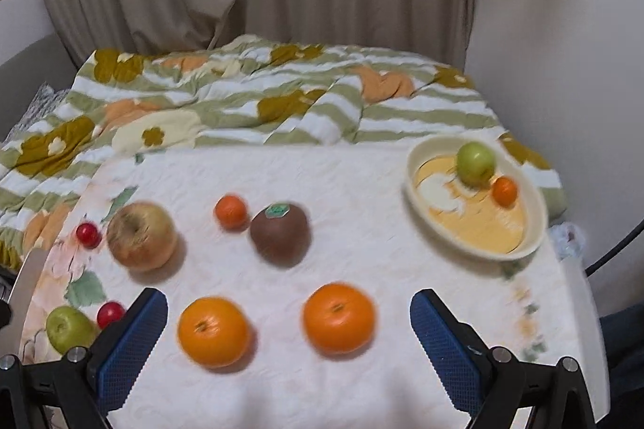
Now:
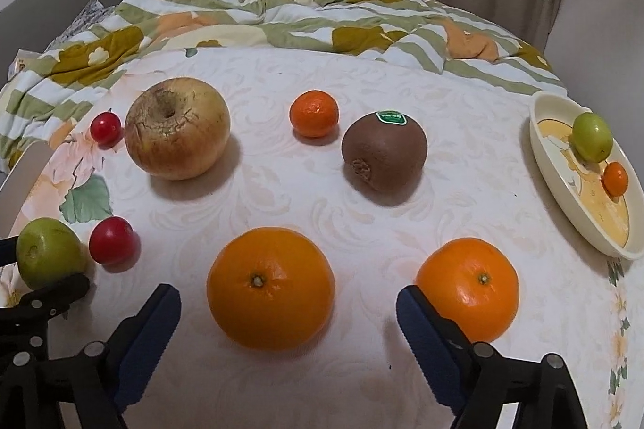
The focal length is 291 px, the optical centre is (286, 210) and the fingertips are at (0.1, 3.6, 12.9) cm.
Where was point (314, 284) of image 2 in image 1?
[234, 326]
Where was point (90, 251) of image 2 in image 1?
[99, 326]
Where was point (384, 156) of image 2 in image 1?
[273, 240]
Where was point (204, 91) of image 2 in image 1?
[155, 211]
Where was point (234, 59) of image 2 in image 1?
[172, 164]
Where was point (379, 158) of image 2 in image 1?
[270, 241]
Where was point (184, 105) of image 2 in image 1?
[144, 223]
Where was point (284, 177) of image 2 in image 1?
[217, 260]
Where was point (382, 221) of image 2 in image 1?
[283, 279]
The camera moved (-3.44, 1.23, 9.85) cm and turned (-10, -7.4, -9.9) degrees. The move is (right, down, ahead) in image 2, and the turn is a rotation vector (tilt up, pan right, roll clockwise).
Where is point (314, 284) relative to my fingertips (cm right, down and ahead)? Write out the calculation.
In image 1: (234, 326)
Lens distortion: too large to triangulate
Depth by eye ≈ 11.6 cm
Right of the camera = (x - centre x) · depth / focal length = (314 - 286) · 11.6 / 291 = 1.1 cm
Down from the camera = (y - centre y) · depth / focal length = (284 - 210) · 11.6 / 291 = 2.9 cm
Offset = (right, down, depth) - fingertips = (1.1, 2.9, 11.6) - (0.1, 3.6, 12.9) = (1.0, -0.7, -1.3) cm
Between the fingers? yes
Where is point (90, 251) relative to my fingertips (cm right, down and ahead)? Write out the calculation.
In image 1: (99, 326)
Lens distortion: too large to triangulate
Depth by eye ≈ 15.8 cm
Right of the camera ≈ -12.9 cm
Down from the camera ≈ 2.7 cm
Offset = (right, down, depth) - fingertips = (-12.9, 2.7, 15.8) - (0.1, 3.6, 12.9) = (-13.0, -0.9, 2.9) cm
Between the fingers? no
